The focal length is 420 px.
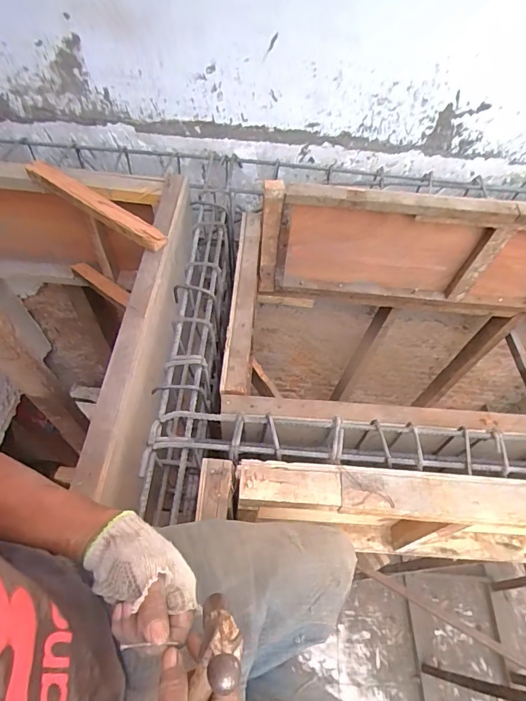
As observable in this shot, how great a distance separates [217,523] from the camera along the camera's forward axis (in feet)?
1.867

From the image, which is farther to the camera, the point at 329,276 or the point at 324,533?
the point at 329,276

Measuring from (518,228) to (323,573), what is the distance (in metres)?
1.015

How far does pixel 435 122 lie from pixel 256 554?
1.153 meters

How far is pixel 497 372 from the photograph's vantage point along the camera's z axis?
2194 millimetres

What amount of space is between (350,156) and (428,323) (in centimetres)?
93.7

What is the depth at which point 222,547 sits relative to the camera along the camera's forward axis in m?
0.526

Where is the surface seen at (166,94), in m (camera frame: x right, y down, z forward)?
(-0.276, -0.731, 1.196)

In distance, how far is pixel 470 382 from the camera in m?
2.301

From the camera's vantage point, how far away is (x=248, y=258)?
1.123 metres

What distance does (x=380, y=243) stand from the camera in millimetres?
1239

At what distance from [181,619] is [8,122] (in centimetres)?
143.3

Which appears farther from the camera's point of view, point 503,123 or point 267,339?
point 267,339

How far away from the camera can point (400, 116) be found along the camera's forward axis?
112.4cm

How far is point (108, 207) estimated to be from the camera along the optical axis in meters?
1.018

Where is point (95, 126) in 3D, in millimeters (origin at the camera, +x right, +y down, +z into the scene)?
(-501, -668, 1250)

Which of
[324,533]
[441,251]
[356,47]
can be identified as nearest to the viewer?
[324,533]

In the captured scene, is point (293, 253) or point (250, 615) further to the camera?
point (293, 253)

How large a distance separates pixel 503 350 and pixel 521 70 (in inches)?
53.84

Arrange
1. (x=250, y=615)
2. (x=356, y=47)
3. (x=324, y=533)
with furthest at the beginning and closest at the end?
(x=356, y=47) → (x=324, y=533) → (x=250, y=615)

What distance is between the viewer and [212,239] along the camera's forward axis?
138.0 cm

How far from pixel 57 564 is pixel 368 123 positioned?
1.215 metres

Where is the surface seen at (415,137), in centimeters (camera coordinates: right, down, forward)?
(42.2, -58.9, 115.8)
